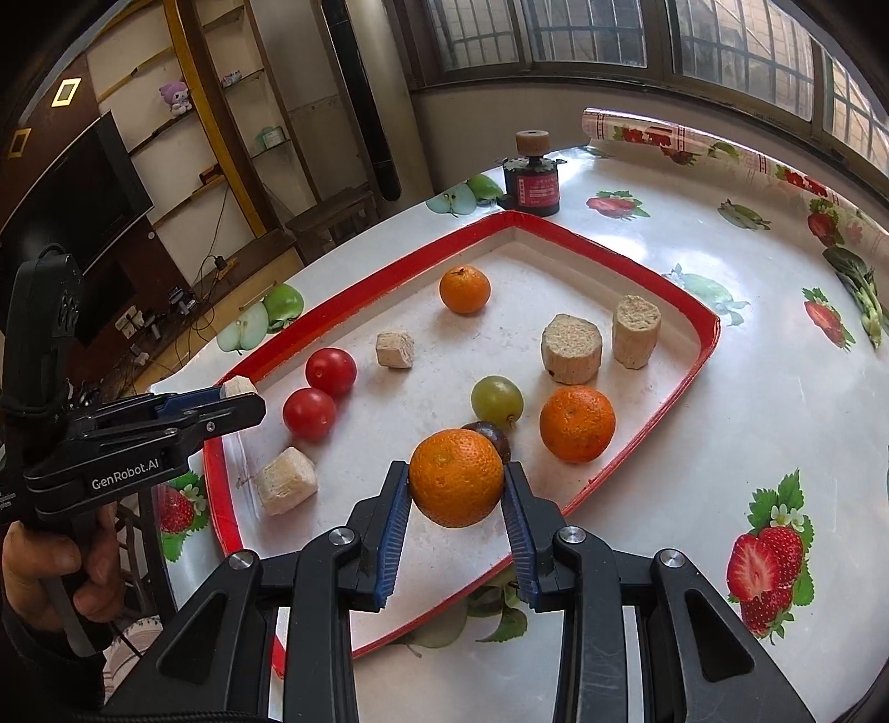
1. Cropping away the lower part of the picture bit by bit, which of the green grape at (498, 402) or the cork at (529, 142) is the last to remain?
The cork
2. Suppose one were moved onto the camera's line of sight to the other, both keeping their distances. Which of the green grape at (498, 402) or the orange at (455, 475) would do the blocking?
The orange
